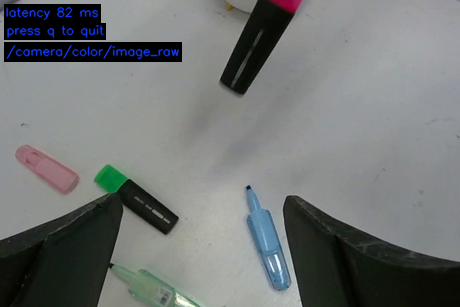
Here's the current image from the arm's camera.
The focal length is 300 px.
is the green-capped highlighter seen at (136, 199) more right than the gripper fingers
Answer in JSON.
{"answer": false}

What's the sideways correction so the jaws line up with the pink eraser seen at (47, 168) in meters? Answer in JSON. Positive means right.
{"right_m": -0.187}

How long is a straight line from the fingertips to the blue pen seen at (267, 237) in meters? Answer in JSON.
{"answer_m": 0.189}

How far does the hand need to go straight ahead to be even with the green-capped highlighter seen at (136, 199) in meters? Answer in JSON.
{"answer_m": 0.098}

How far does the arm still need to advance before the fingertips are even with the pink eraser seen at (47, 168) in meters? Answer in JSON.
{"answer_m": 0.134}

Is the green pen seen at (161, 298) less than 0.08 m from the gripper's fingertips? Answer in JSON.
{"answer": false}

